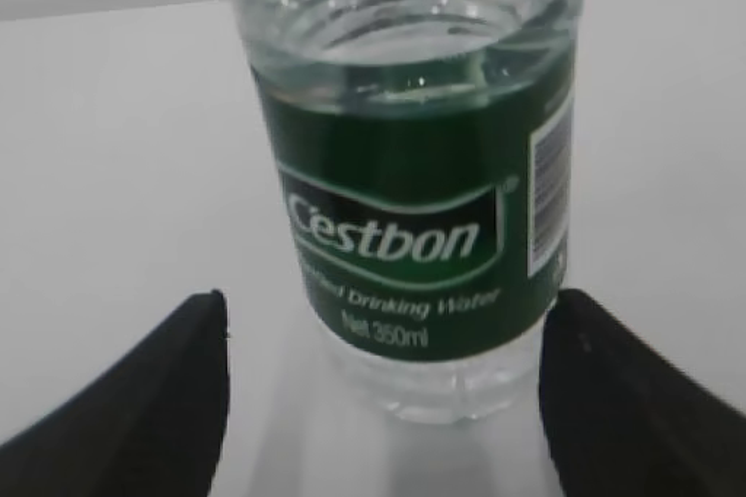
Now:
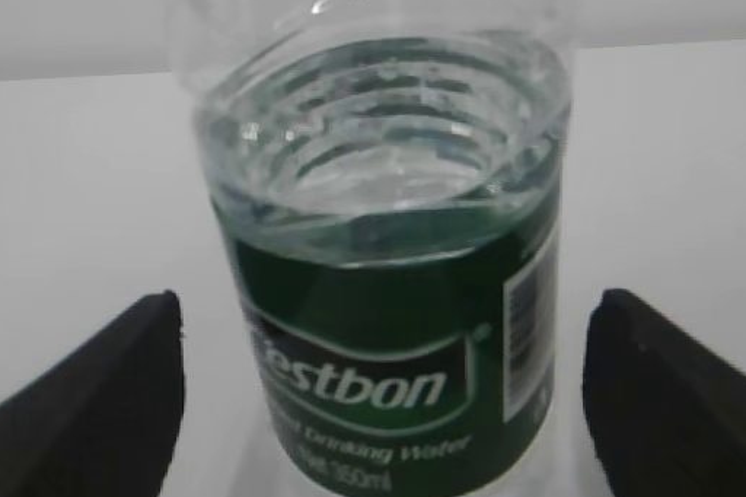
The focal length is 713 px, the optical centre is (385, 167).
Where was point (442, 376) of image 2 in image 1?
[475, 227]
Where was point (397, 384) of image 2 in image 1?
[434, 236]
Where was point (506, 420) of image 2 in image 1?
[530, 275]
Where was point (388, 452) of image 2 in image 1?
[426, 307]
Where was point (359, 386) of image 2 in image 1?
[400, 242]
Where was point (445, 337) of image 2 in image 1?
[478, 187]
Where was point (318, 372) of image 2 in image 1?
[362, 230]
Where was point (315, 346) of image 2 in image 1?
[358, 203]
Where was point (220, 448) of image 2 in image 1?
[258, 344]
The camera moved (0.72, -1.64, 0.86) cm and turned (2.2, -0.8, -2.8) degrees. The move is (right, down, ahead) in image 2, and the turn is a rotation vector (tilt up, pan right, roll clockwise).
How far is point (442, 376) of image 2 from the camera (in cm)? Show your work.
Same point in image 1: (475, 227)
Lens distortion: small
Corrected for the turn = (475, 227) rotated by (-2.2, 0.8, 2.8) degrees = (482, 259)
Parallax in y = 259 - 376 = -117 px
Pixels from centre = 259 - 167 = 92 px
Depth = (focal length · move down - pixels from centre · move ahead) / parallax = (713 · (-1.64) - 92 · 0.86) / (-117) = (-1169.32 - 79.12) / (-117) = -1248.44 / (-117) = 10.7 cm
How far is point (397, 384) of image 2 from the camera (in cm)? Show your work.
Same point in image 1: (434, 236)
Lens distortion: small
Corrected for the turn = (434, 236) rotated by (-2.2, 0.8, 2.8) degrees = (440, 266)
Parallax in y = 266 - 384 = -118 px
Pixels from centre = 266 - 167 = 99 px
Depth = (focal length · move down - pixels from centre · move ahead) / parallax = (713 · (-1.64) - 99 · 0.86) / (-118) = (-1169.32 - 85.14) / (-118) = -1254.46 / (-118) = 10.6 cm
